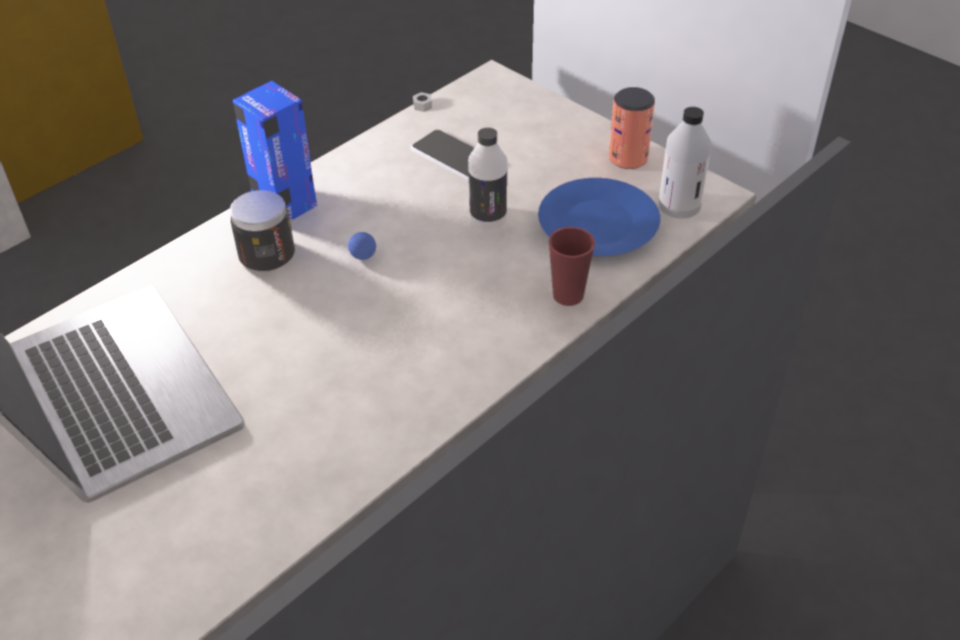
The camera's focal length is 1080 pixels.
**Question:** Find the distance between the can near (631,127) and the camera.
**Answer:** 174 cm

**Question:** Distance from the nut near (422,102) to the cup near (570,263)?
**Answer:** 56 cm

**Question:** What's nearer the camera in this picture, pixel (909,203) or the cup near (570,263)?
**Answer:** The cup near (570,263)

